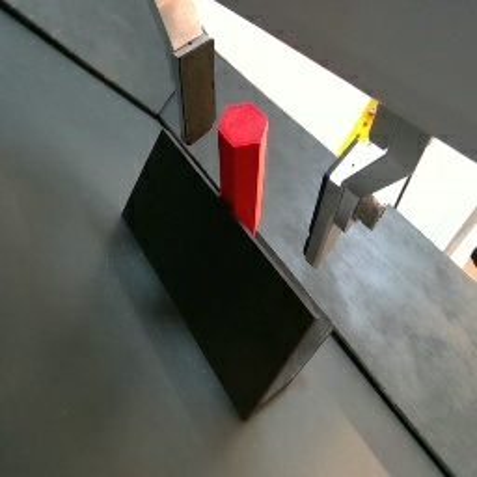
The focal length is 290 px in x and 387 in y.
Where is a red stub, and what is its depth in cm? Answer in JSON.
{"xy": [243, 127], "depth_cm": 12.7}
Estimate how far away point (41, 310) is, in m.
0.097
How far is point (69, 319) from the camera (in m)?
0.103
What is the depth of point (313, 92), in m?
0.623
